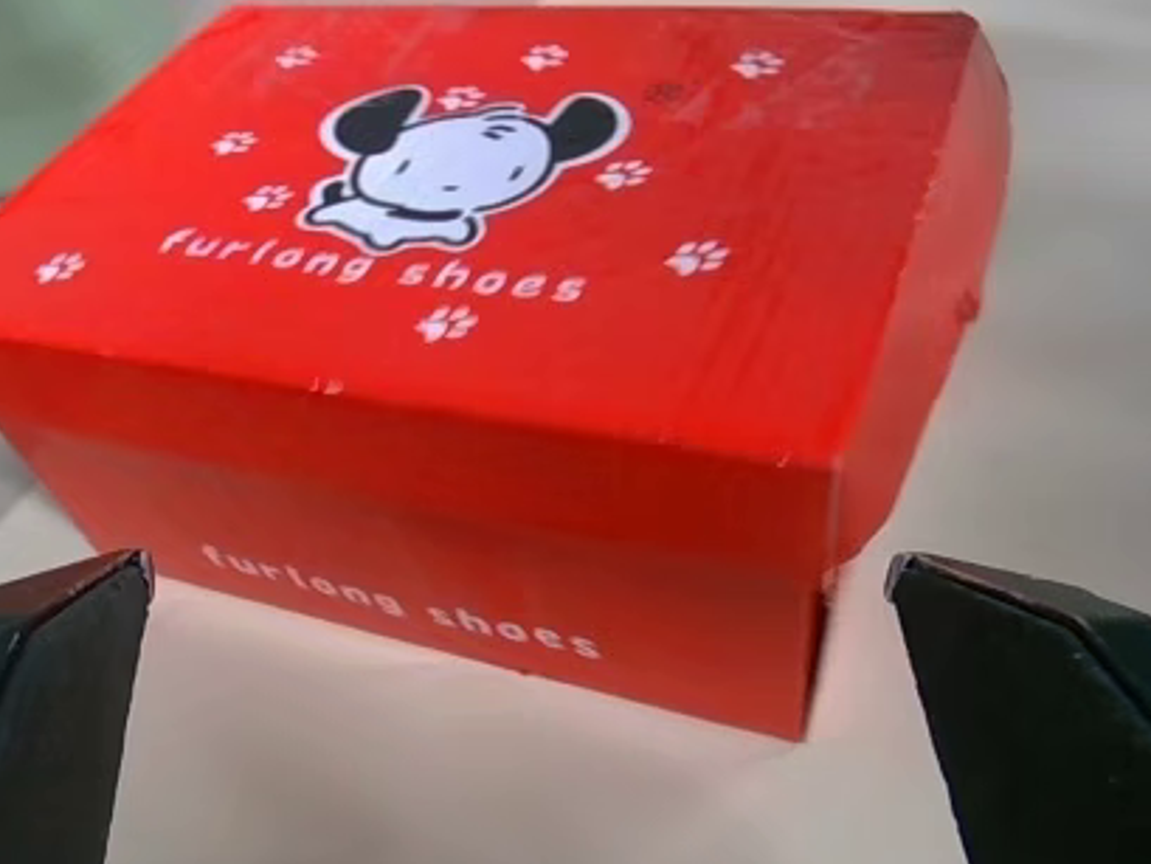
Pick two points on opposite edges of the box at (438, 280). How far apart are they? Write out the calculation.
Real span ~ 15.3 cm
Edges: (353, 623), (506, 8)
Span in the image = sqrt((506 - 353)**2 + (623 - 8)**2) = 634 px
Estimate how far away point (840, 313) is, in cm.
17.6
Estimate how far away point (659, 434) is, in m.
0.17
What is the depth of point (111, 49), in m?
0.39
